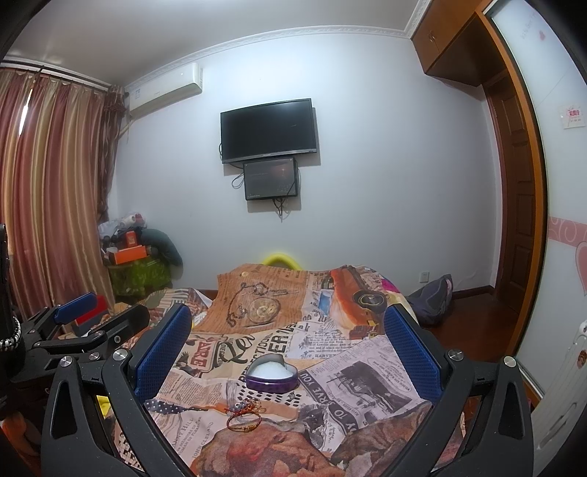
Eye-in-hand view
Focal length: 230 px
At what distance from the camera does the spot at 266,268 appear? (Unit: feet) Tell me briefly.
3.6 ft, roughly.
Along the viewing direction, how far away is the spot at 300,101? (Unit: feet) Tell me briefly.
It's 4.8 ft away.
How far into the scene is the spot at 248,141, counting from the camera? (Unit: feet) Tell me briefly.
The camera is 5.1 ft from the spot at 248,141.
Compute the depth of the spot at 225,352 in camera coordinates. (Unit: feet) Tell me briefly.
I'd estimate 1.7 ft.
